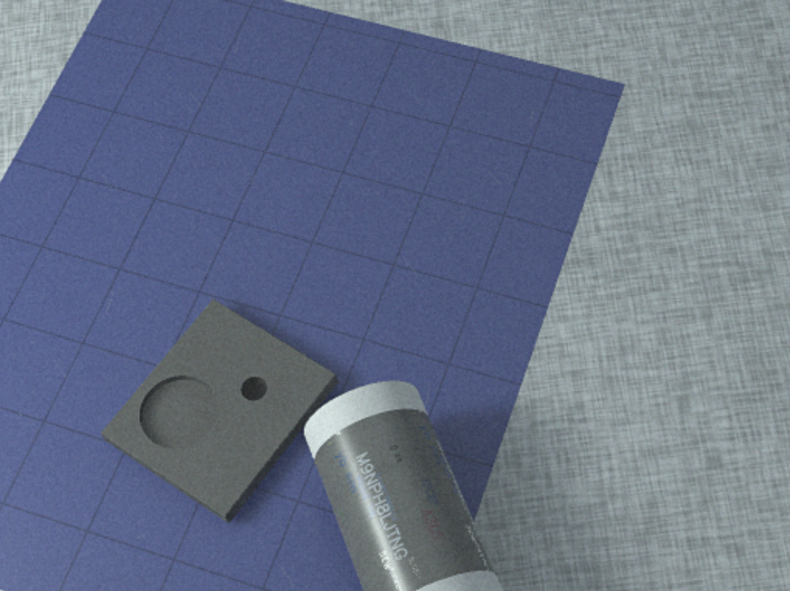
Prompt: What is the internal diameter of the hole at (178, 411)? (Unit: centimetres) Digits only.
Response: 3.9

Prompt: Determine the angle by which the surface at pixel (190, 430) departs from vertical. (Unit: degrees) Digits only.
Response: 90

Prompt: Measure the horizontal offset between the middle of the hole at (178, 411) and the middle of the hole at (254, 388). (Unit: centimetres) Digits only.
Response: 3.8

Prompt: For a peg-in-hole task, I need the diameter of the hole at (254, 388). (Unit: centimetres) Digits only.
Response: 1.3

